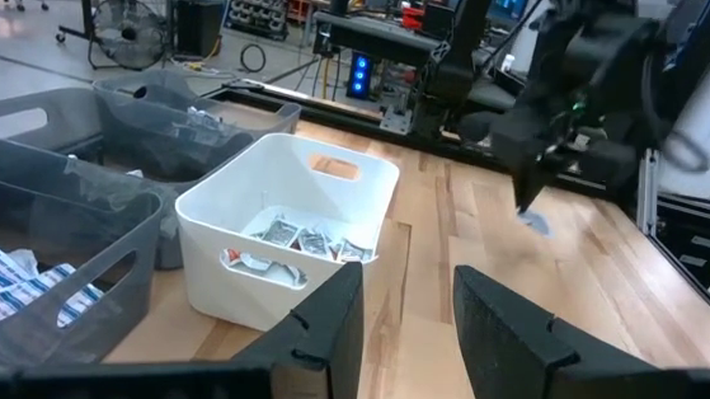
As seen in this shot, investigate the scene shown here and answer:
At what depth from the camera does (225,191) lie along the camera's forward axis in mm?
372

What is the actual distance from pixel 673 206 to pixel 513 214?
1.215 feet

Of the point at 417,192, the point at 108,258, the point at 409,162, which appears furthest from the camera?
the point at 409,162

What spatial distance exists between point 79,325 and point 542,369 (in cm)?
27.8

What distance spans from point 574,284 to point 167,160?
20.19 inches

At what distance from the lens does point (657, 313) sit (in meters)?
0.47

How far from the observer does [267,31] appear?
13.836 feet

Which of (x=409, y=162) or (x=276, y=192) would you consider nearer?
(x=276, y=192)

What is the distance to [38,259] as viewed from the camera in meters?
0.36

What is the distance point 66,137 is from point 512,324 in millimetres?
545

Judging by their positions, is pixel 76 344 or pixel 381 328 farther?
pixel 381 328

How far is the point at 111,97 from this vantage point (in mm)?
497

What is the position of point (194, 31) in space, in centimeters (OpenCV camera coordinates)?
(-135.7, -143.0, 358.7)

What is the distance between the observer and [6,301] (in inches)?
10.75

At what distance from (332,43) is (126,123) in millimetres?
796

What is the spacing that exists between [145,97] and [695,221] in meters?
0.94

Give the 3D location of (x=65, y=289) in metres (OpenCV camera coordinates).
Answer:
(-0.156, 0.049, 0.228)

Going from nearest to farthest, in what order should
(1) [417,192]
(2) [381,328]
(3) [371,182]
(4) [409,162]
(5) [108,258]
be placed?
(5) [108,258], (2) [381,328], (3) [371,182], (1) [417,192], (4) [409,162]

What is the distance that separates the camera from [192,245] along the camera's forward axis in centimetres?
30.2

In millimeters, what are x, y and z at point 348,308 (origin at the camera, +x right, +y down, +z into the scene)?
(-1, 21, 79)

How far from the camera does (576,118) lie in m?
0.37

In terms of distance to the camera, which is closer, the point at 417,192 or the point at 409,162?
the point at 417,192

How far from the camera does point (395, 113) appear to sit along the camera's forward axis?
0.87 metres
